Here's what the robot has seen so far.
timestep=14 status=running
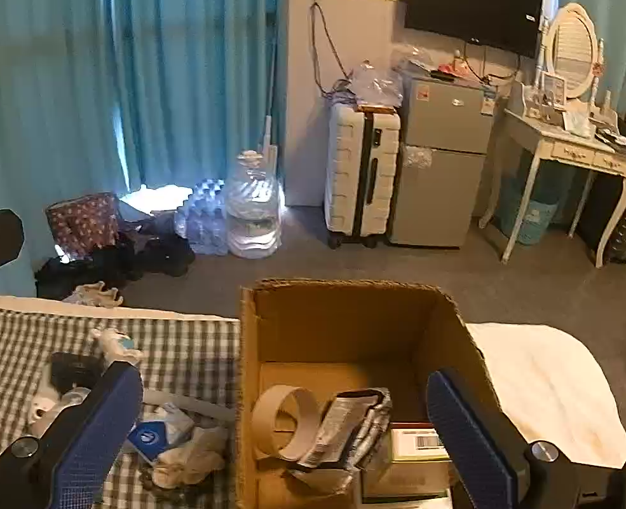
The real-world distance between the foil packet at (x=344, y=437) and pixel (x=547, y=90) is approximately 2.0 m.
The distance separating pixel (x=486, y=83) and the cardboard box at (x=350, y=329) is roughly 1.8 m.
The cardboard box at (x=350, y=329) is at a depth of 0.5 m.
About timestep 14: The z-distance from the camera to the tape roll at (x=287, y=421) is 0.4 m.
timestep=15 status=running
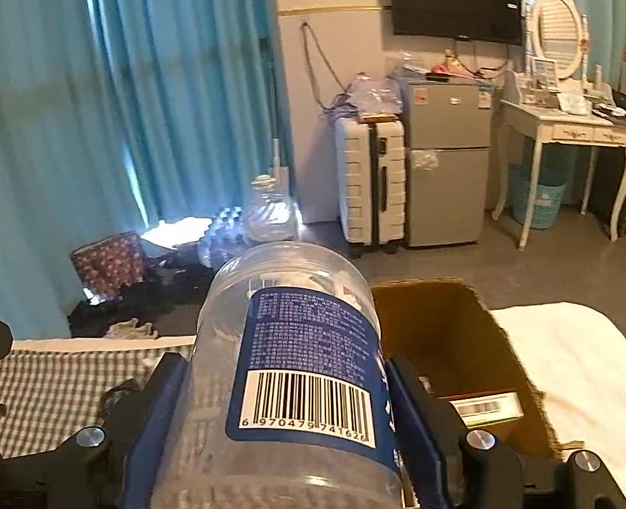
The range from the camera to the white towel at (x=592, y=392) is 0.4 m.
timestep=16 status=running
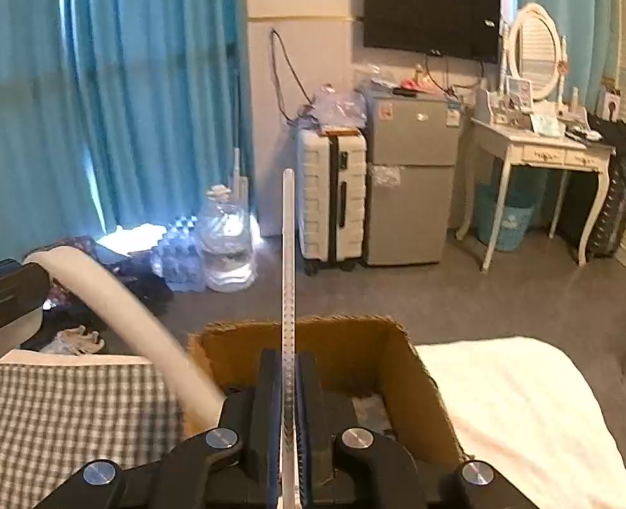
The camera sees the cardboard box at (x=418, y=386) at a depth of 0.4 m.
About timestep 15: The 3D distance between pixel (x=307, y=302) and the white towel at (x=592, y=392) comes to 0.6 m.
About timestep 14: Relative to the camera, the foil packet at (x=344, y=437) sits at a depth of 0.4 m.
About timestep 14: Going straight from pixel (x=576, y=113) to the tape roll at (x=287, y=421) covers 2.0 m.
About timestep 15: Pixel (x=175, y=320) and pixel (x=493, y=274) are 1.4 m apart.
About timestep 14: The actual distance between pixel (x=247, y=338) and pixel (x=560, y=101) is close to 2.0 m.
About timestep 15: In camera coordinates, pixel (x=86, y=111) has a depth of 1.6 m.
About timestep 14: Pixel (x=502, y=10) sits 1.5 m from the camera.
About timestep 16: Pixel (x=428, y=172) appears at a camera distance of 1.6 m.
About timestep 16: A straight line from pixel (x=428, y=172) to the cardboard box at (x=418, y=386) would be 1.4 m long.
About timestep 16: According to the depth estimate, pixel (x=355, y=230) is 1.7 m from the camera.
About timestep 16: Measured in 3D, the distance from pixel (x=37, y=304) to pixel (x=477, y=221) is 2.2 m.
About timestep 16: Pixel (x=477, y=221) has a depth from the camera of 2.0 m.
